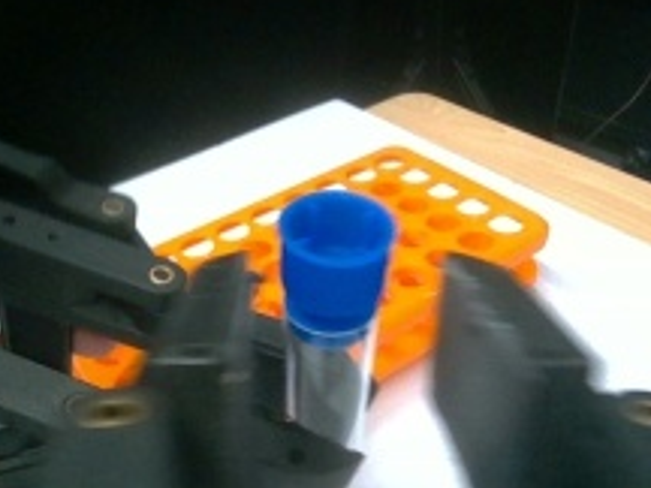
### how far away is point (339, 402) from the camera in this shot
4 in

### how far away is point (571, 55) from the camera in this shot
58 in

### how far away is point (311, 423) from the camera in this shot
5 in

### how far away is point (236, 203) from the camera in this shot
18 in

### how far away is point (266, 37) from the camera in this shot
52 in

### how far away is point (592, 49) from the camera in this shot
57 in

